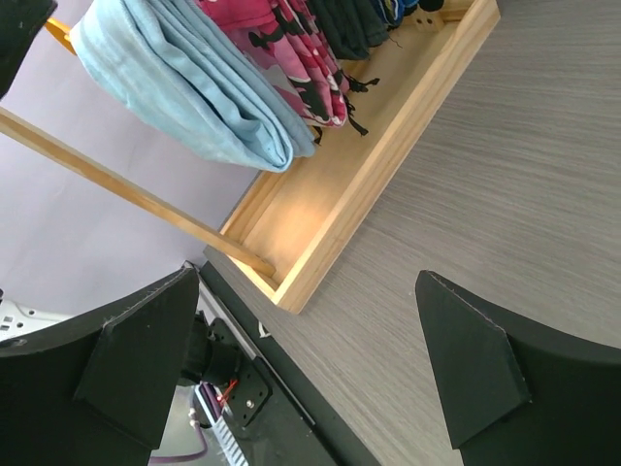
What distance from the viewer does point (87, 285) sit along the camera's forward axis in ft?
2.440

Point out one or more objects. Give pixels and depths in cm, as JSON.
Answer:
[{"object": "table", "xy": [505, 175], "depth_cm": 47.3}, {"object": "rack", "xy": [359, 184], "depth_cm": 55.0}, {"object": "pink camouflage garment", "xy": [281, 58], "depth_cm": 42.5}]

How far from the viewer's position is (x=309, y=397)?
1.678ft

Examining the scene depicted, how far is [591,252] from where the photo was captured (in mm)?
377

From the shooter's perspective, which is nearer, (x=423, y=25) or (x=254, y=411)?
(x=254, y=411)

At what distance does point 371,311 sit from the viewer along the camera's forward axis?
50.4cm

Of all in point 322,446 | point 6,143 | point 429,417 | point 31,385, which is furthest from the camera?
point 6,143

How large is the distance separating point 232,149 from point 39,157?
0.428 meters

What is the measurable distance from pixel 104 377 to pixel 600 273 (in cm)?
43.1

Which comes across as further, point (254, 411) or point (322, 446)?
point (254, 411)

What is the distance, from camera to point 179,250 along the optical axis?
82.1 centimetres

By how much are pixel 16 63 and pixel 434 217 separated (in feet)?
1.484

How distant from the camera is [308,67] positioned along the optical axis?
0.443 m

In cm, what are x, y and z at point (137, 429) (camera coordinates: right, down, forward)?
(-4.6, 5.2, 10.0)

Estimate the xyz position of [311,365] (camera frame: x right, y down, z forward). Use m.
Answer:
(0.000, 0.183, 0.523)

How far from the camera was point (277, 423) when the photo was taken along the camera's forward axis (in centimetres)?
51.1

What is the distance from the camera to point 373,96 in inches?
27.23

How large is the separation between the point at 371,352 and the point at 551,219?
0.259m
